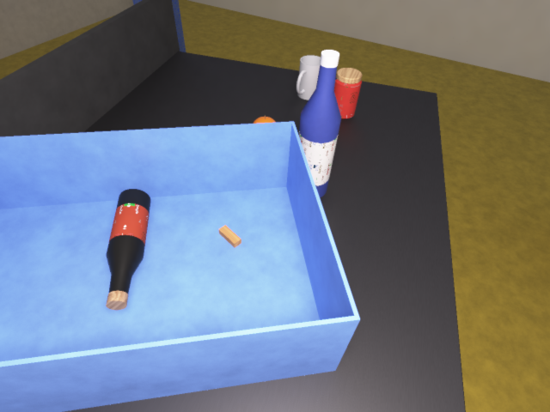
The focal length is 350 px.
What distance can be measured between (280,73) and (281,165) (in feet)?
1.850

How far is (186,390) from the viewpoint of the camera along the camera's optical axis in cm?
47.4

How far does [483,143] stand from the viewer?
2.280 meters

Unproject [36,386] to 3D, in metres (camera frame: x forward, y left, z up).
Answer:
(0.389, 0.269, -0.204)

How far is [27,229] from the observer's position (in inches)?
26.23

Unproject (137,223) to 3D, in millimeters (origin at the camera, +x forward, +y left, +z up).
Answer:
(618, 247, -32)

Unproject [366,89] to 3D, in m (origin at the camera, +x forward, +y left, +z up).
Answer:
(1.104, -0.293, 0.372)

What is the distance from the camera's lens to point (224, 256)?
0.641 m

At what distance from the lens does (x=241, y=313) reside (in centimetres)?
56.4

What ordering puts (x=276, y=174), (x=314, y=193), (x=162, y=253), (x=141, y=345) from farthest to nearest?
(x=276, y=174), (x=162, y=253), (x=314, y=193), (x=141, y=345)

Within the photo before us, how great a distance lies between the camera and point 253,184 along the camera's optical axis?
75.3 centimetres

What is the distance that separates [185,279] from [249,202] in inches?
8.57

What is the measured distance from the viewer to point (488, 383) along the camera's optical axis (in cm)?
125.3

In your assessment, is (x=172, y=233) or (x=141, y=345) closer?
(x=141, y=345)

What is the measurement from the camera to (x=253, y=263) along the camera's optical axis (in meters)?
0.632

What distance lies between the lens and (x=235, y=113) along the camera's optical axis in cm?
97.9

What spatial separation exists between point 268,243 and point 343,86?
0.494 meters

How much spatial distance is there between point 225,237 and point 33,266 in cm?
34.0

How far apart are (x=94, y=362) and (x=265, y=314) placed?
0.265 m

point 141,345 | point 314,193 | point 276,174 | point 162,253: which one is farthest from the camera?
point 276,174

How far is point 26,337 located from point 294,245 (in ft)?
1.496

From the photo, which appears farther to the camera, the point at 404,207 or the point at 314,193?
the point at 404,207
